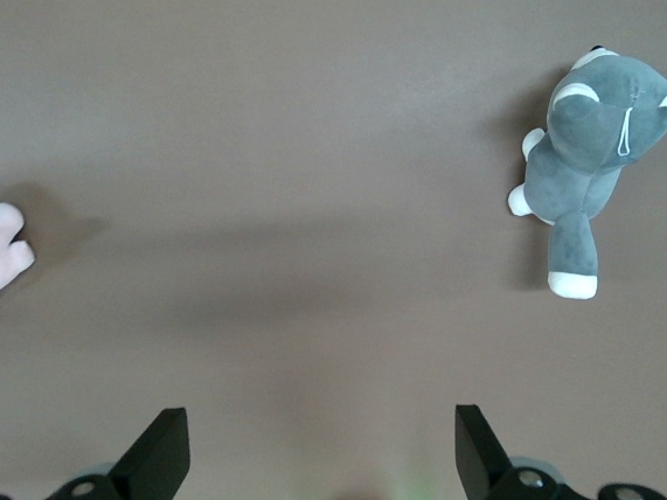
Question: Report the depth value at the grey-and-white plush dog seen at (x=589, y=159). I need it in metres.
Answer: About 0.459 m

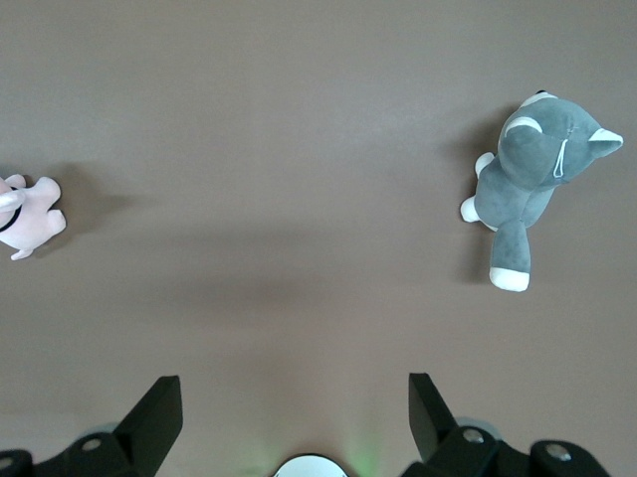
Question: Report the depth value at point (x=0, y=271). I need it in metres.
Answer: About 0.676 m

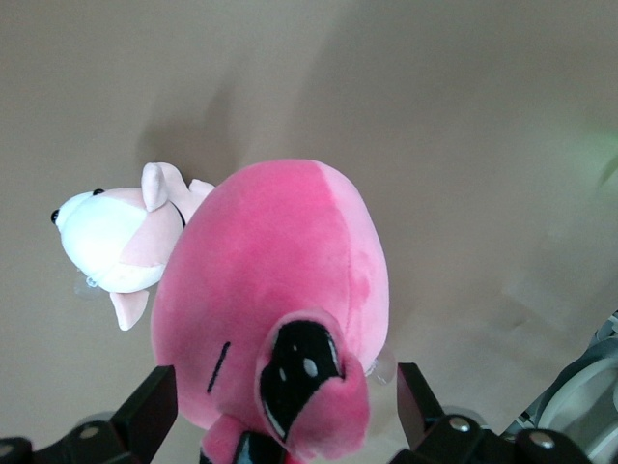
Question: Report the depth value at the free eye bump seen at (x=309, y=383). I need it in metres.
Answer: About 0.128 m

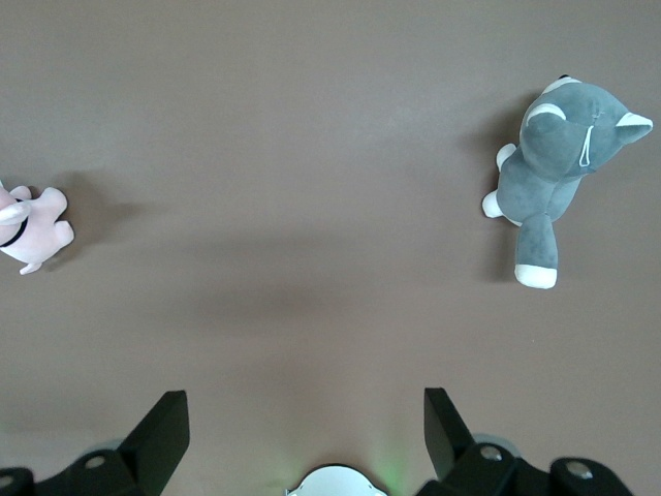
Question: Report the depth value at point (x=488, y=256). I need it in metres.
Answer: About 0.640 m

